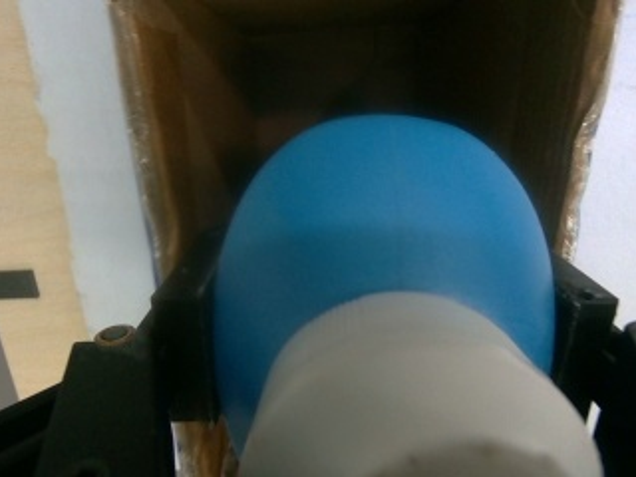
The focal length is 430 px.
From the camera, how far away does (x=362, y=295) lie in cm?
6.7

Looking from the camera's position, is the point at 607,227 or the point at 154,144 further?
the point at 607,227

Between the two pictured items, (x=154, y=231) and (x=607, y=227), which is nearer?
(x=154, y=231)

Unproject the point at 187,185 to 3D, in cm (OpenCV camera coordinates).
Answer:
(-3.5, -1.4, 11.7)

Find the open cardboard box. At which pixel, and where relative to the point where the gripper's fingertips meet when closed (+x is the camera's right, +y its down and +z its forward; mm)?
(165, 179), offset (-46, -21, -11)

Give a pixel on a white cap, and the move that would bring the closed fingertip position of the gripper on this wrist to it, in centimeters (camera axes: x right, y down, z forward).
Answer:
(412, 388), offset (0.1, 0.9, -6.5)

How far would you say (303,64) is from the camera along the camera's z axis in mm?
242

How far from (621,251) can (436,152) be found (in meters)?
0.261

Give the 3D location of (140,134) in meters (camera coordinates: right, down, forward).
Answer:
(-0.039, -0.023, 0.094)

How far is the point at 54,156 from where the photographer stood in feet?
0.881

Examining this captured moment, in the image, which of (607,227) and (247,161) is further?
(607,227)

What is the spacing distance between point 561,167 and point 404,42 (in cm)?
16.6

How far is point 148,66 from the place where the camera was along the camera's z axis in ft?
0.302

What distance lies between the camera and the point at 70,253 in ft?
0.966

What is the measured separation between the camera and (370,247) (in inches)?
2.73

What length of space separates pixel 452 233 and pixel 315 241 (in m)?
0.023

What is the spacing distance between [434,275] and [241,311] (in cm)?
3.3

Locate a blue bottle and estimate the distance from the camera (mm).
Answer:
[382, 247], 69 mm

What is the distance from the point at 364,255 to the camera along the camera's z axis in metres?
0.069

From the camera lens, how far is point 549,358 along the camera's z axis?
7.6 centimetres
